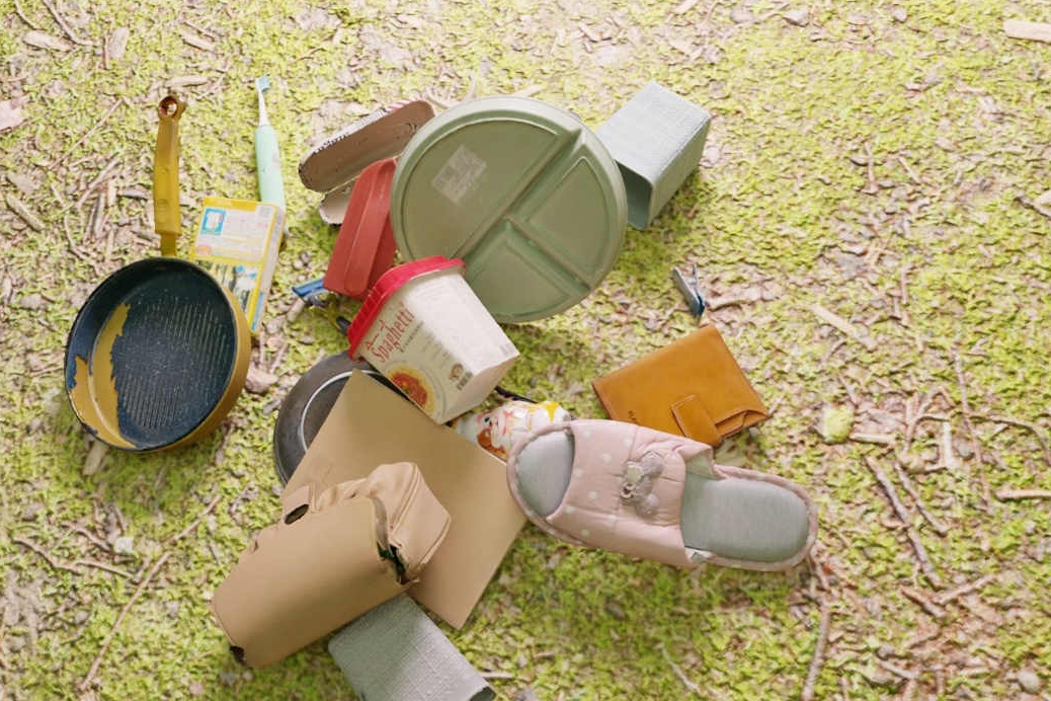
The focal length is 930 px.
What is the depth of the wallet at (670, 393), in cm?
87.0
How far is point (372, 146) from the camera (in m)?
0.955
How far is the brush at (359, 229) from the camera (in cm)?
94.1
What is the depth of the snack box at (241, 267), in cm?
97.6
